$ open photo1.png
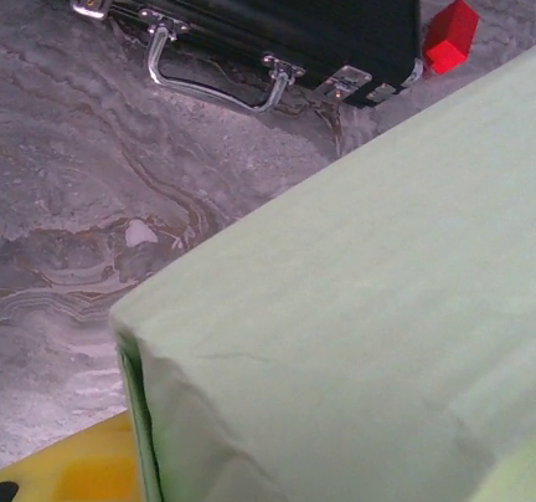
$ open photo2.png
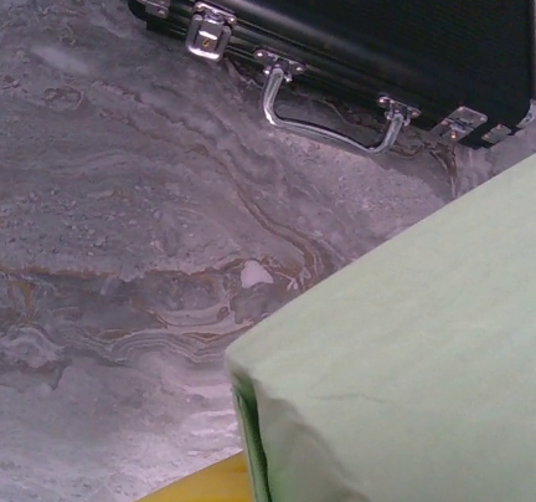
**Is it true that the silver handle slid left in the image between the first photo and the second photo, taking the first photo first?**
no

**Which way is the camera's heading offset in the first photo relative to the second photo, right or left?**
right

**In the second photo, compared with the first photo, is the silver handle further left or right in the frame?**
right

